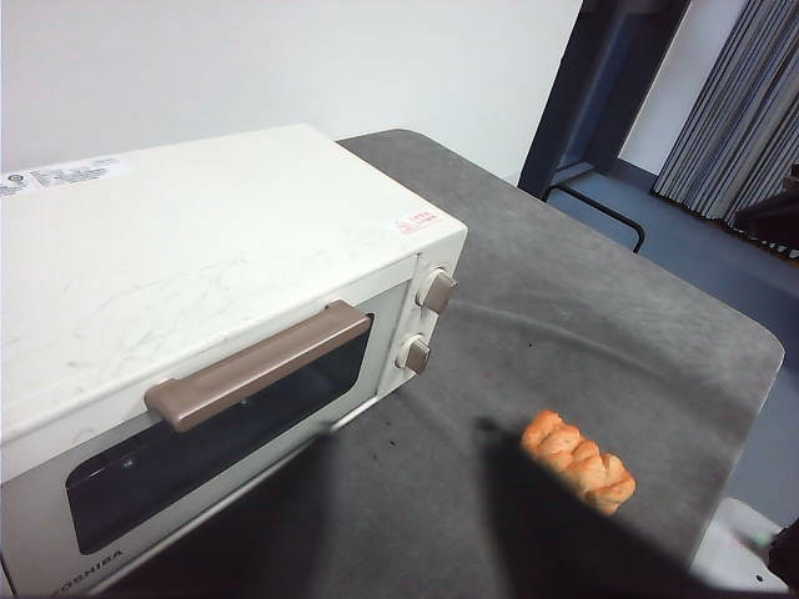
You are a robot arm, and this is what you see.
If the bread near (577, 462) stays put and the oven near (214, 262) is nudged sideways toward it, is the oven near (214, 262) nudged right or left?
right
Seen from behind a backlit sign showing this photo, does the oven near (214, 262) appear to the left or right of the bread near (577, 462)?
right
